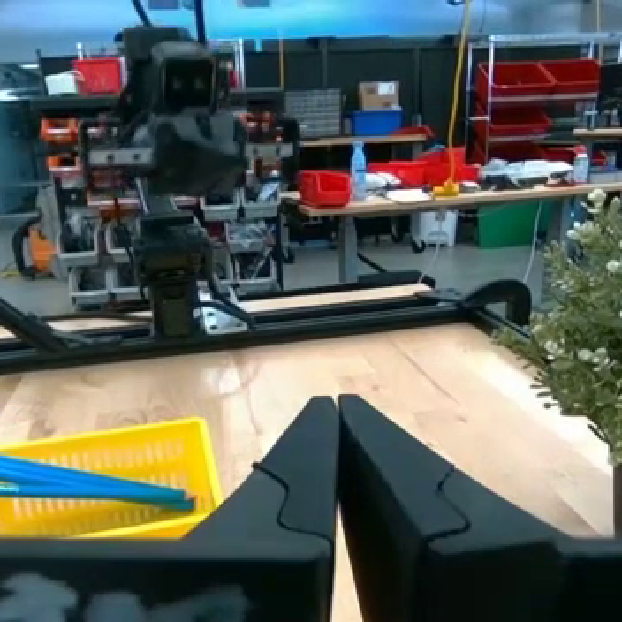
Lining up the fingers on the yellow tray @ (x=159, y=453) means moving them 92 millimeters to the left and 164 millimeters down.
The approach-axis offset between the TCP and the yellow tray @ (x=159, y=453) is 235 millimeters.
